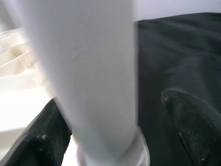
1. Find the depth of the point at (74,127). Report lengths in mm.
70 millimeters.
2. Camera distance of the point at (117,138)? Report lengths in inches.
2.9 inches.
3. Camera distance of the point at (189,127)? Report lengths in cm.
6.8 centimeters.
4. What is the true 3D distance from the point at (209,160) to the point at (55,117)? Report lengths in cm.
7.0 centimeters.
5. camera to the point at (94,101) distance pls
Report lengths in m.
0.061 meters.
